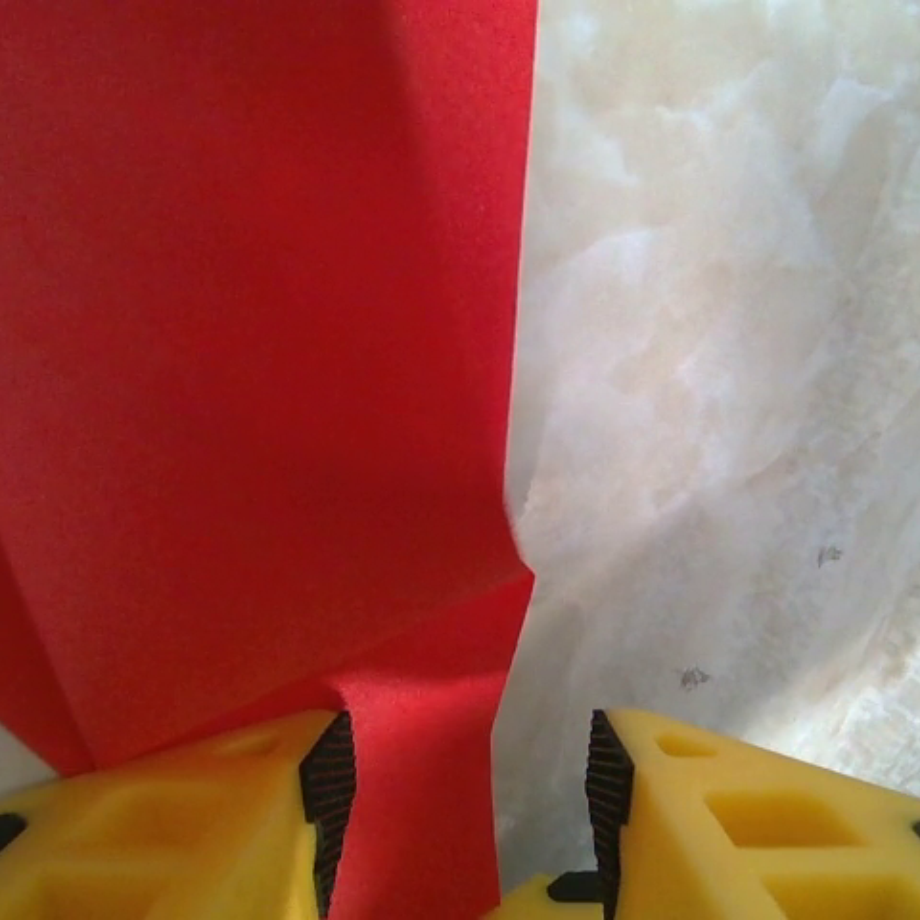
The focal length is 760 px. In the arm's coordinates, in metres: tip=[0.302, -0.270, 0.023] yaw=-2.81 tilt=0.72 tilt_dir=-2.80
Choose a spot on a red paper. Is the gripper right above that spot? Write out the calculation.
Red paper: pixel (188, 250)
Where the gripper would land: (428, 709)
Error right in the image ≈ -0.021 m
Error up in the image ≈ 0.061 m
Image right, in the arm's axes = (cos(yaw), sin(yaw)) = (cos(-2.81), sin(-2.81)) = (-0.946, -0.326)
Image up, in the arm's axes = (-sin(yaw), cos(yaw)) = (0.326, -0.946)
Move = error right · image right + error up · image up = -0.021 · (-0.946, -0.326) + 0.061 · (0.326, -0.946) = (0.040, -0.051) m
Target = tip + move = (0.302, -0.270) + (0.040, -0.051) = (0.342, -0.321) m
Distance to move = √(0.040² + (-0.051)²) = 0.065 m
Lined up (within 0.02 m)? 0.065 ≥ 0.02, so no
